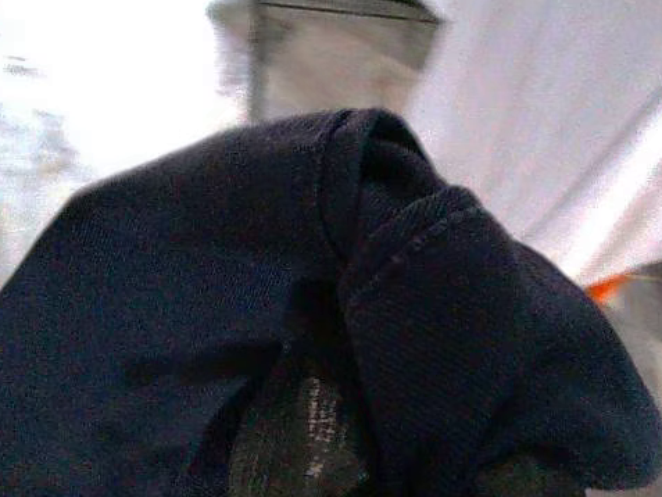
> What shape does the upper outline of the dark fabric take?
The upper outline of the dark fabric forms an uneven, rounded hump.
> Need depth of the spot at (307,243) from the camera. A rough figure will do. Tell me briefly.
80 mm or so.
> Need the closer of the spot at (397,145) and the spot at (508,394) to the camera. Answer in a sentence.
It looks like the spot at (508,394) is nearer.
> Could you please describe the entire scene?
A dark navy or black piece of fabric, folded and draped with a stitched seam, fills most of the foreground. Behind it are a very bright area on the left, a greyish patch at the top, and a smooth pale surface on the right. A small spot of orange is visible near the right edge, and the image is grainy and somewhat blurred.
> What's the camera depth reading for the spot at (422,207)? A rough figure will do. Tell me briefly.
About 65 mm.
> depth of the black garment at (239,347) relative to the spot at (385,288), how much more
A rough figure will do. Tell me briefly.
Around 36 mm, I think.
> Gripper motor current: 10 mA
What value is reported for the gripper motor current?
The reported gripper motor current is 10 mA.
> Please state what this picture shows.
The picture shows a close view of a dark, folded piece of fabric with a visible seam, set against a bright, blurred background.
